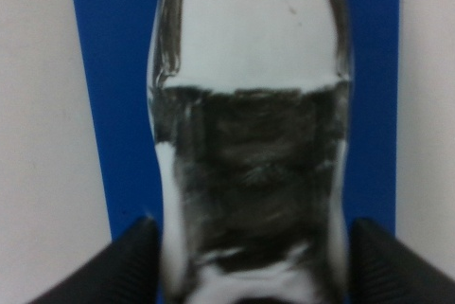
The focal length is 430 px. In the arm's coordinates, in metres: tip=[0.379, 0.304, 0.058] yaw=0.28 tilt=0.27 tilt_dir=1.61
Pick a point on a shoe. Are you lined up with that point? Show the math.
Shoe: at (251, 105)
Going straight down, the gripper lands at: (251, 251)
Gap right in the image ≈ -0.003 m
Gap up in the image ≈ 0.041 m
Image right, in the arm's axes = (cos(yaw), sin(yaw)) = (cos(0.28), sin(0.28)) = (0.961, 0.276)
Image up, in the arm's axes = (-sin(yaw), cos(yaw)) = (-0.276, 0.961)
Move = gap right × image right + gap up × image up = -0.003 × (0.961, 0.276) + 0.041 × (-0.276, 0.961) = (-0.014, 0.039) m
Goal = tip + move = (0.379, 0.304) + (-0.014, 0.039) = (0.365, 0.343) m
Distance to move = √((-0.014)² + 0.039²) = 0.041 m
Lined up (within 0.02 m)? 0.041 ≥ 0.02, so no
